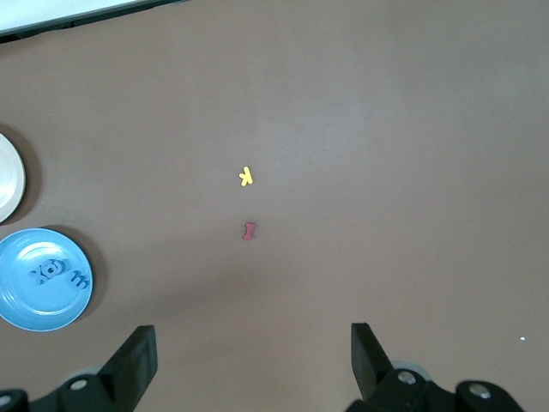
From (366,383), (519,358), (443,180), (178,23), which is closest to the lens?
(366,383)

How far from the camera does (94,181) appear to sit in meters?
0.629

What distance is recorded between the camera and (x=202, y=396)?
678 mm

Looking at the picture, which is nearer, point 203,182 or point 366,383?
point 366,383

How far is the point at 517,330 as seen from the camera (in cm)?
68.2

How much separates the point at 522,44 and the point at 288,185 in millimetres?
517

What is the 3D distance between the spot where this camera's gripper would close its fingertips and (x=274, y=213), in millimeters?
483

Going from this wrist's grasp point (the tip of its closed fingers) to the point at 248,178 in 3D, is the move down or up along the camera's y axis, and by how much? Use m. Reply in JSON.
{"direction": "up", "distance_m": 0.114}

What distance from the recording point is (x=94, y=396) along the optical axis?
9.7 cm

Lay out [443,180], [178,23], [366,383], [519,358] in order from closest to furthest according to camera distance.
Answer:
[366,383] < [178,23] < [443,180] < [519,358]

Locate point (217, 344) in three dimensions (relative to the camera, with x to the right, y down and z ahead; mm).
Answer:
(-120, 277, 668)

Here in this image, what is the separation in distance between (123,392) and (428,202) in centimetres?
64.3

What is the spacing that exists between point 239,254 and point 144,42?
433 mm

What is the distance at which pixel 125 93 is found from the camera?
2.014 ft

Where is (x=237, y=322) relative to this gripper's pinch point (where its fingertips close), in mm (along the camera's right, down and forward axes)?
(-68, 171, 500)

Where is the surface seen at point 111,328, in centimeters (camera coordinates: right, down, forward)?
(-33.0, 24.2, 65.9)

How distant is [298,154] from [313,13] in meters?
0.261

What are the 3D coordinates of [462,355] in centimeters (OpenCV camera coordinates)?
(38.7, 30.9, 68.4)

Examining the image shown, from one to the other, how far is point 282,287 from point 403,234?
0.857 feet

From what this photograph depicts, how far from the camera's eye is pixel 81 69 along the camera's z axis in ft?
1.992

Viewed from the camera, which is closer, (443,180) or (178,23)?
(178,23)

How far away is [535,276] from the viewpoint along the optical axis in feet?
2.201

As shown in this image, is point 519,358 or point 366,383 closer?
point 366,383

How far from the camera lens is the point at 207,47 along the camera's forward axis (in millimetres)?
609

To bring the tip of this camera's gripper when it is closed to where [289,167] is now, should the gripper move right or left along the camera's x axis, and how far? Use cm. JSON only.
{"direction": "right", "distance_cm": 3.5}

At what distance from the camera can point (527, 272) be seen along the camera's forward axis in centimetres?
67.0

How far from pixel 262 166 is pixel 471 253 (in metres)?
0.453
